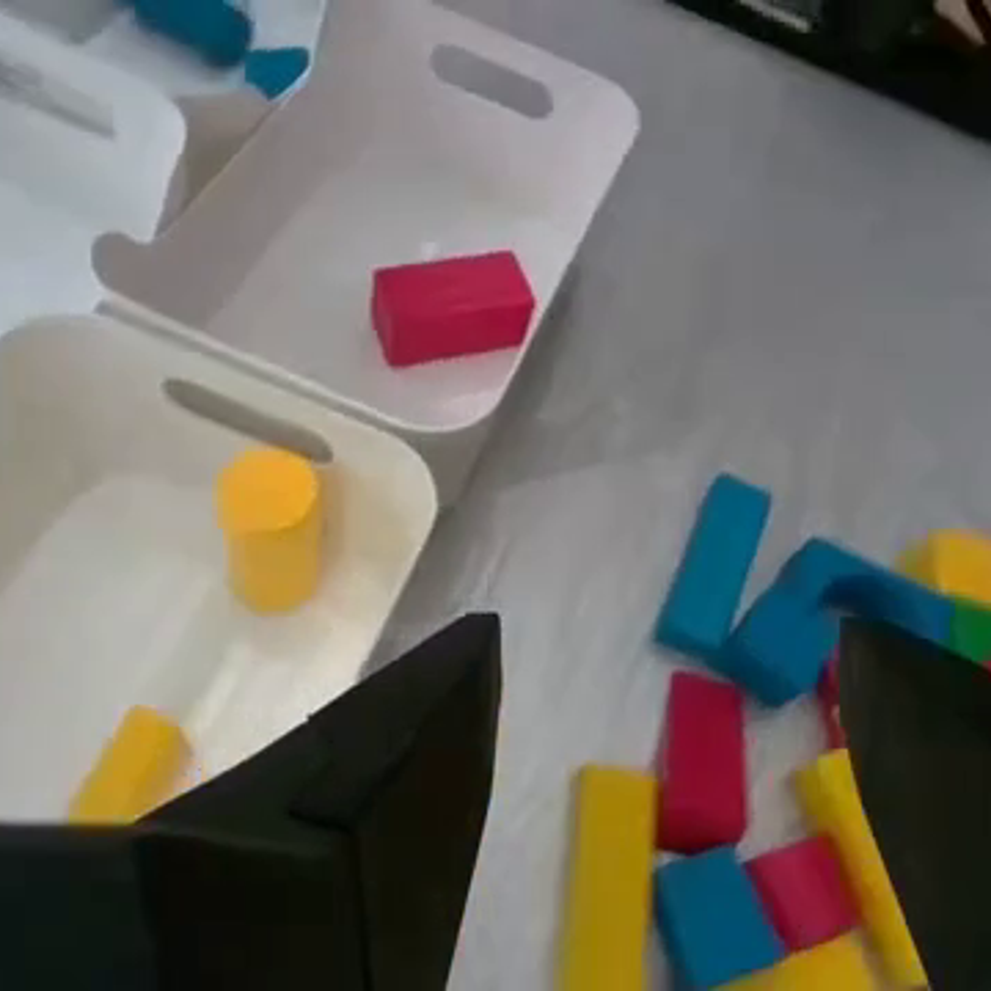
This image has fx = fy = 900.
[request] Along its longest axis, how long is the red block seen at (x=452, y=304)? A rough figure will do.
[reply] approximately 6 centimeters
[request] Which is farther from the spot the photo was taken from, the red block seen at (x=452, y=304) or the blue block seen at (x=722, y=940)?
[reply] the red block
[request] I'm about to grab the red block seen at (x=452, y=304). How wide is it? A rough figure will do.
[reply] approximately 4 centimeters
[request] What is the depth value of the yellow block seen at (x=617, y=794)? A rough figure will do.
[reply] approximately 30 centimeters
